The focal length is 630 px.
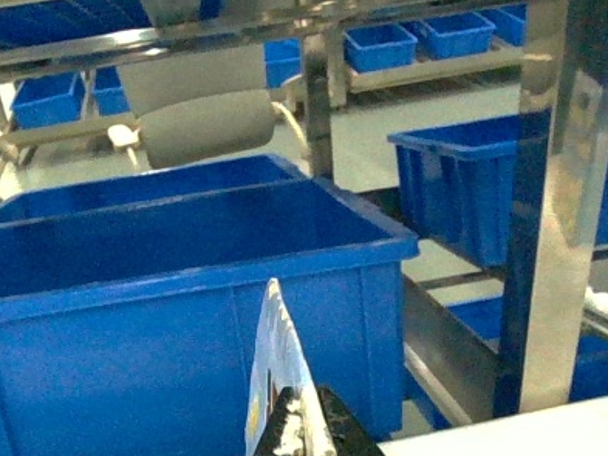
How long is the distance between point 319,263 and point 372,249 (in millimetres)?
41

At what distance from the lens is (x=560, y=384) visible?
1.527ft

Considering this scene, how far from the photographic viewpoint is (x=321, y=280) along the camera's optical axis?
1.564 ft

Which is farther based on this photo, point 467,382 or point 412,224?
point 412,224

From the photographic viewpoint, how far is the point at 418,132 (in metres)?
1.170

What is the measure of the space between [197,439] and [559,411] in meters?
0.275

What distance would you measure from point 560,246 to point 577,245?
1.2cm

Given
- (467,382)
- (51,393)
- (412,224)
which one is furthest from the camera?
(412,224)

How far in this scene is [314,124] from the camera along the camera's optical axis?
1075 mm

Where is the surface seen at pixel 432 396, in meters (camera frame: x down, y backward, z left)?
(0.174, -0.646, -0.131)

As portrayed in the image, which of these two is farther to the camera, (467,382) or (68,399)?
(467,382)

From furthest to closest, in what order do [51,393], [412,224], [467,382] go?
[412,224] → [467,382] → [51,393]

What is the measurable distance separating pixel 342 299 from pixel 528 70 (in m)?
0.205

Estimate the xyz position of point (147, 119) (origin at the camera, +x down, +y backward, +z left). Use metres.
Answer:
(-0.296, -1.700, 0.427)

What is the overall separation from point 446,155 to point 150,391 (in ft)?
1.899

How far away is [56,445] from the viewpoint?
0.474 m

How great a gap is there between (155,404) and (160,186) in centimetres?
63.8

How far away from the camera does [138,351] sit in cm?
46.6

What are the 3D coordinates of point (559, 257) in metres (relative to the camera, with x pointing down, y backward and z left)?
(0.020, -0.415, -0.163)

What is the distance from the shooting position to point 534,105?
0.386m

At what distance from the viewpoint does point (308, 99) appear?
3.470ft

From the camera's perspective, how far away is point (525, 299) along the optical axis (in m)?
0.432
